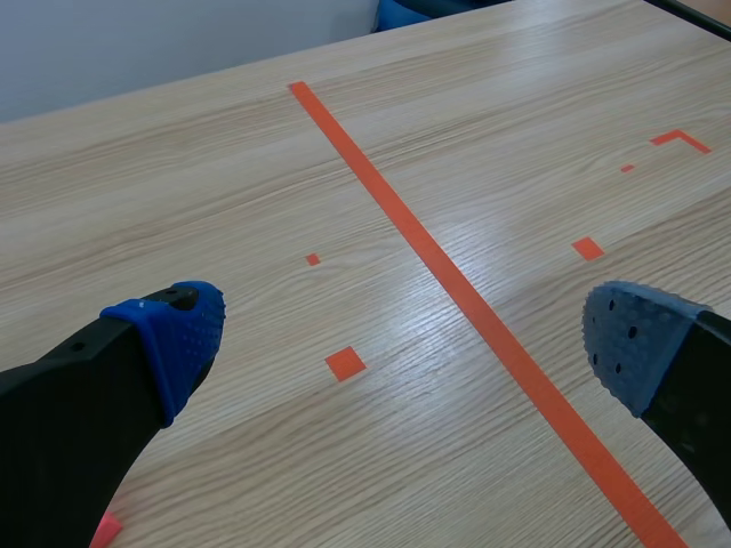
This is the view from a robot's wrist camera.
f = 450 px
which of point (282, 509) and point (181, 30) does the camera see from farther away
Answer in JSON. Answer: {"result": "point (181, 30)"}
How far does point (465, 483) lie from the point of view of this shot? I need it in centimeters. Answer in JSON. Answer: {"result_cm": 25.2}
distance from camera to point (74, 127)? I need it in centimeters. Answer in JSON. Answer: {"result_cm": 43.1}
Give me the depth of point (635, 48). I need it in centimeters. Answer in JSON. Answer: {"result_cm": 55.7}
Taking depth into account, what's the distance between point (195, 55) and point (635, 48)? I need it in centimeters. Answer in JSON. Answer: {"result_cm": 94.7}
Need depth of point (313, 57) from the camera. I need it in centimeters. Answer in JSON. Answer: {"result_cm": 52.1}
